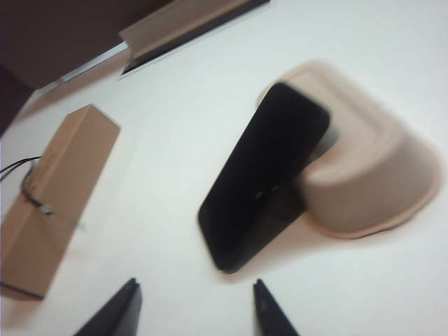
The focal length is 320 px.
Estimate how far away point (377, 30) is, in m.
0.375
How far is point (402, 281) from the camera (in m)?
0.208
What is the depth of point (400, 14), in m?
0.371
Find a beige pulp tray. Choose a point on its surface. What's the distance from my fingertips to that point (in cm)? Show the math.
Where the fingertips would meet: pixel (198, 290), depth ≈ 9.6 cm
Beige pulp tray: pixel (372, 175), depth ≈ 22.5 cm
Forward = object depth - fingertip depth = 22.5 - 9.6 = 12.9 cm
Right of the fingertips ≈ 11.1 cm
Down from the fingertips ≈ -3.1 cm
Total distance = √(forward² + right² + down²) = √(12.9² + 11.1² + (-3.1)²) = 17.3 cm
